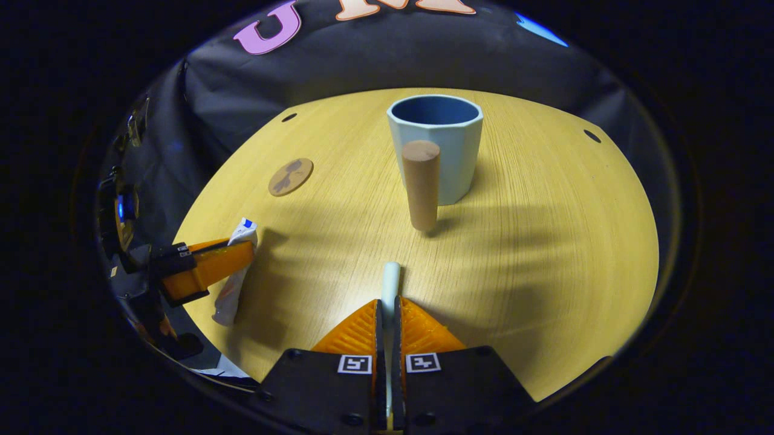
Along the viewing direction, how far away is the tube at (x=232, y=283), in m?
0.153 m, roughly.
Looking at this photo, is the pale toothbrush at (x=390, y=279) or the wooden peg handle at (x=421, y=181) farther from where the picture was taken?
I think the pale toothbrush.
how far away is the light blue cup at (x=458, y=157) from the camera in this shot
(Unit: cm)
The light blue cup at (x=458, y=157) sits about 12.9 cm away.
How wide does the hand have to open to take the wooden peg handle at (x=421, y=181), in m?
I'd estimate 0.019 m.
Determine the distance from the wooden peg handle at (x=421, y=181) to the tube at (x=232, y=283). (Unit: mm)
About 222 mm apart.
